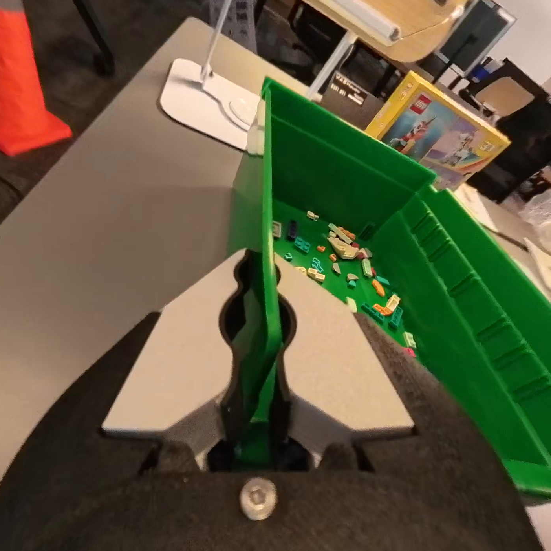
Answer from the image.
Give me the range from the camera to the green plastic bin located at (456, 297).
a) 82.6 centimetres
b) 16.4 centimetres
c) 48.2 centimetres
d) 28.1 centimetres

d

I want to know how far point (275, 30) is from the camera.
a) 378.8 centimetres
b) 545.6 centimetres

a

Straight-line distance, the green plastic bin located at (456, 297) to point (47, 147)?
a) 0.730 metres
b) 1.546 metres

b

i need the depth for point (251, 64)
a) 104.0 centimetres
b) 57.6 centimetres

b

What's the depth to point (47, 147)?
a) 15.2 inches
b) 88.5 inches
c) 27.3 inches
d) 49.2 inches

d

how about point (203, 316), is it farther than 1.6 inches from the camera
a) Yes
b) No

a

